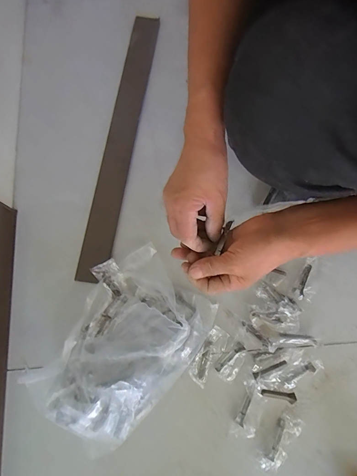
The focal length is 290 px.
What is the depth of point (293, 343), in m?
0.481
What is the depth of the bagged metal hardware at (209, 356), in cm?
48.8
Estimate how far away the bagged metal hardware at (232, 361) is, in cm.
48.6
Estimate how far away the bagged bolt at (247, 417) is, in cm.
46.7
